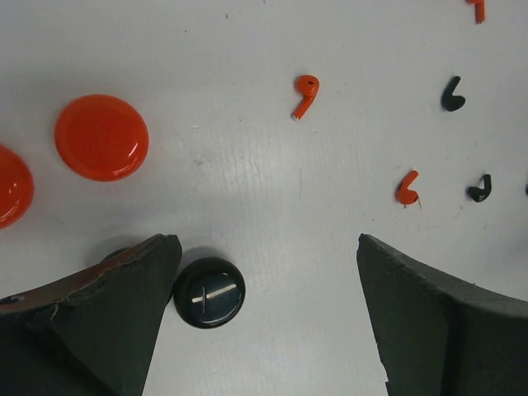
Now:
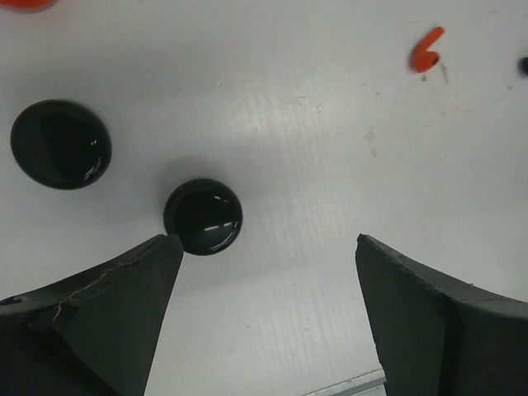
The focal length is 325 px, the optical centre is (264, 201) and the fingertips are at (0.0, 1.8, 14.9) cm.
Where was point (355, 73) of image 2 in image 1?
[357, 206]
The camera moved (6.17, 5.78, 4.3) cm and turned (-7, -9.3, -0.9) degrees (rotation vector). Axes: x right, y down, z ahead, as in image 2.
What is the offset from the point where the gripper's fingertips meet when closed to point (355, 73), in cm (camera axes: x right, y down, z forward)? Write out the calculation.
In image 1: (357, 206)
Lens distortion: small
Without the rotation = (357, 206) rotated by (7, 9.3, 0.9) degrees = (418, 167)
Shift in y = 167 - 73 = 94 px
Pixels from centre = 167 - 201 = -34 px
Depth = (focal length * move down - pixels from centre * move ahead) / shift = (325 * 5.78 - (-34) * 4.3) / 94 = (1878.5 - (-146.2)) / 94 = 2024.7 / 94 = 21.5 cm
Right of the camera = (x - centre x) * depth / focal length = (355 - 264) * 21.5 / 325 = 6.0 cm
Down from the camera = (y - centre y) * depth / focal length = (73 - 201) * 21.5 / 325 = -8.5 cm
From the fingertips = (right, down, depth) - fingertips = (6.0, -8.5, 21.5) - (0.0, 1.8, 14.9) = (6.0, -10.3, 6.6) cm
Between the fingers? no
